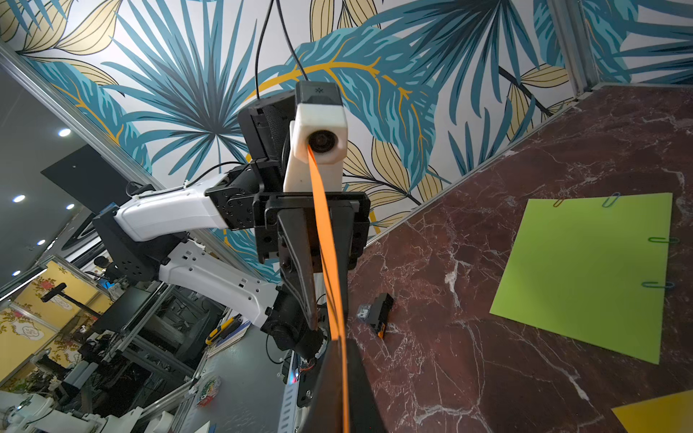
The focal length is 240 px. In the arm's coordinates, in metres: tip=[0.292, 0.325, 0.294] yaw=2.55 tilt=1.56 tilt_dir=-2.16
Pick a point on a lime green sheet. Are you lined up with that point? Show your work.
Lime green sheet: at (584, 274)
Going straight down, the gripper lands: below the picture
Gap right in the picture ≈ 0.184 m
Gap up in the picture ≈ 0.179 m
Picture right, in the arm's axes = (cos(yaw), sin(yaw)) = (cos(2.55), sin(2.55)) = (-0.830, 0.558)
Picture up, in the arm's axes = (-sin(yaw), cos(yaw)) = (-0.558, -0.830)
Move = gap right × picture right + gap up × picture up = 0.184 × (-0.830, 0.558) + 0.179 × (-0.558, -0.830) = (-0.253, -0.046) m
Target = tip + move = (0.292, 0.325) + (-0.253, -0.046) = (0.039, 0.279) m
Length of the move = √((-0.253)² + (-0.046)²) = 0.257 m
Lined up (within 0.02 m)? 0.257 ≥ 0.02, so no
